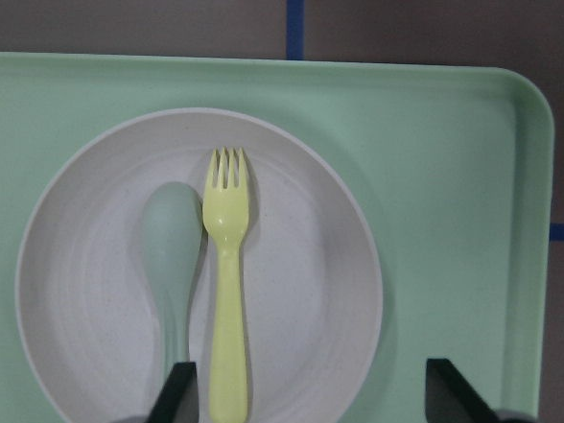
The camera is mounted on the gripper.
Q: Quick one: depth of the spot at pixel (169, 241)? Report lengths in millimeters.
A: About 244mm
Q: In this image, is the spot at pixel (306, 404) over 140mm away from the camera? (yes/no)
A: Yes
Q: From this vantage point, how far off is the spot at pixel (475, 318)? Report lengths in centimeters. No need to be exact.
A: About 26cm
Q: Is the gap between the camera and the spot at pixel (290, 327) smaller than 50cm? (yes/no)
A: Yes
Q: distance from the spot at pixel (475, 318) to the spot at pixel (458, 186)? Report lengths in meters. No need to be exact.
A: About 0.08m
